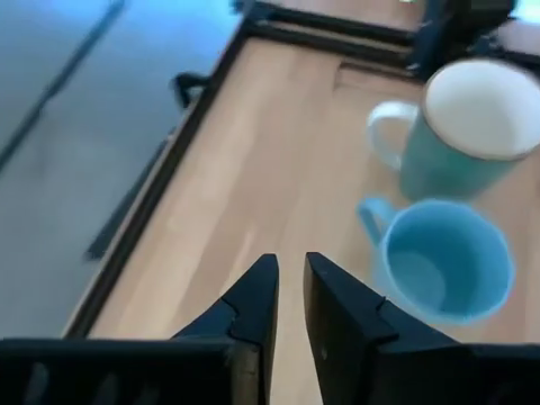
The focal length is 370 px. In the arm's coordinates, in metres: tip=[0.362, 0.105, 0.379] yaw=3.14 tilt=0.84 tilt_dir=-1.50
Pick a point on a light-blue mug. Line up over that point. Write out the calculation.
Light-blue mug: pixel (419, 277)
Spot straight below the gripper: (294, 366)
Gap right in the image ≈ 0.119 m
Gap up in the image ≈ 0.066 m
Image right, in the arm's axes = (cos(yaw), sin(yaw)) = (cos(3.14), sin(3.14)) = (-1.000, 0.002)
Image up, in the arm's axes = (-sin(yaw), cos(yaw)) = (-0.002, -1.000)
Move = gap right × image right + gap up × image up = 0.119 × (-1.000, 0.002) + 0.066 × (-0.002, -1.000) = (-0.119, -0.066) m
Goal = tip + move = (0.362, 0.105) + (-0.119, -0.066) = (0.243, 0.039) m
Distance to move = √((-0.119)² + (-0.066)²) = 0.136 m
Lined up before the move (within 0.02 m)? 0.136 ≥ 0.02, so no
